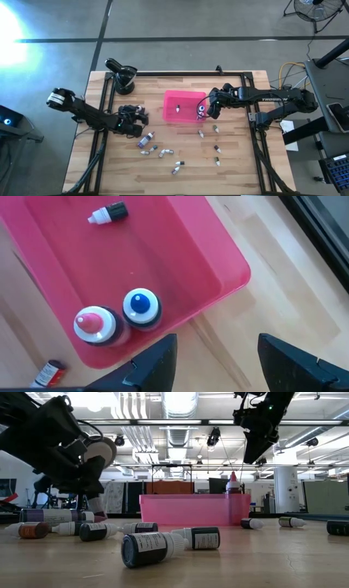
Are the gripper and the red-capped bottle @ 94,325 aligned to within 4 cm? (Y/N)
N
What's the horizontal offset of the blue-capped bottle @ 141,305 from the tool tip in this view (centimeters)? A rough figure will do.
It's 6 cm to the left.
From the fingertips, how far forward (along the gripper axis) is the red-capped bottle @ 94,325 (centimeters)? A rough figure will do.
About 4 cm, forward only.
Tell me how much farther the gripper must advance to line up with the blue-capped bottle @ 141,305. I need it in centimeters. A rough figure will do.
I'd say 5 cm.
